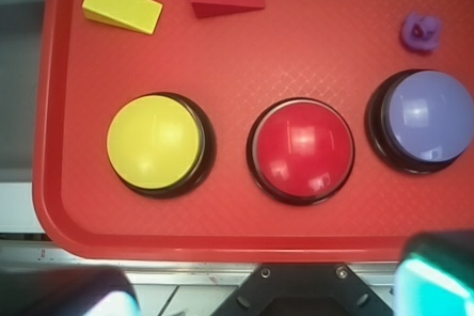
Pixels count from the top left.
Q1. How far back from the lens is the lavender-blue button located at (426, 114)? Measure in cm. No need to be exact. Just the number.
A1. 26

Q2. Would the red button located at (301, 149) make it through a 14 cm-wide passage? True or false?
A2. True

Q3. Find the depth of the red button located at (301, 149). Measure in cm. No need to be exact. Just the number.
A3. 26

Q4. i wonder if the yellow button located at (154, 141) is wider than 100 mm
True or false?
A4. False

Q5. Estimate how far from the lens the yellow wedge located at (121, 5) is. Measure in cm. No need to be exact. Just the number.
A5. 29

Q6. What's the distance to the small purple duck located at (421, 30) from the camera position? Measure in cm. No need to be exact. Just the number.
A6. 29

